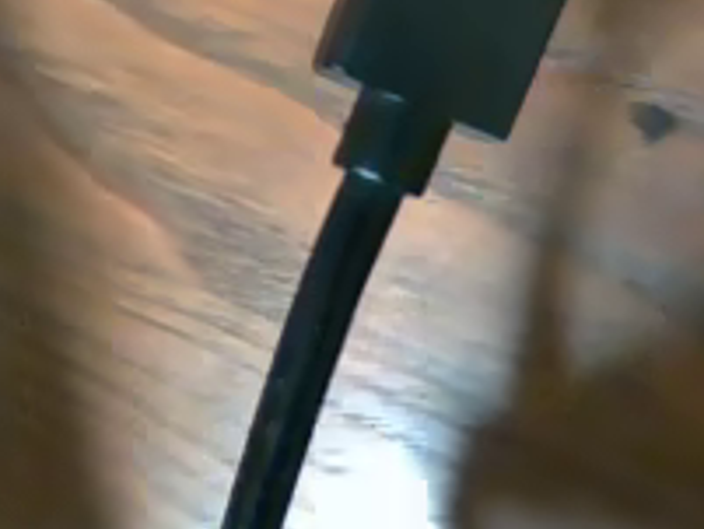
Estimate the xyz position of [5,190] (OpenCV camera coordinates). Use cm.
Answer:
(-4.3, -0.9, 13.7)

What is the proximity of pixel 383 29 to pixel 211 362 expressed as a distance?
0.165ft

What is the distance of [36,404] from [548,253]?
0.215ft

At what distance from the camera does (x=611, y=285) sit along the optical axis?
10.8cm

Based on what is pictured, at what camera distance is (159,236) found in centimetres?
12.8

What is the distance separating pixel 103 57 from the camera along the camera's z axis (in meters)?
0.130

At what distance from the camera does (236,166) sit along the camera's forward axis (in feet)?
0.405

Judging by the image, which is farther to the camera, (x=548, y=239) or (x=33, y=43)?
(x=33, y=43)

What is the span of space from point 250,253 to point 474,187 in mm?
25

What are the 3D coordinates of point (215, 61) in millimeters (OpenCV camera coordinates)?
(-15, -22, 124)

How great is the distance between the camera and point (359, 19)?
0.292 ft

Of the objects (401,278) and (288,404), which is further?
(401,278)

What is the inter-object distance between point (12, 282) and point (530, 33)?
74 mm

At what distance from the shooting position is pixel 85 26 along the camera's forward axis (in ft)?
0.427

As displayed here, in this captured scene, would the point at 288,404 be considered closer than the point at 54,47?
Yes

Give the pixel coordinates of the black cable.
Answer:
(285, 436)

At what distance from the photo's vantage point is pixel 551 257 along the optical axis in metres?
0.110

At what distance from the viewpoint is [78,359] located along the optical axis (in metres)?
0.134
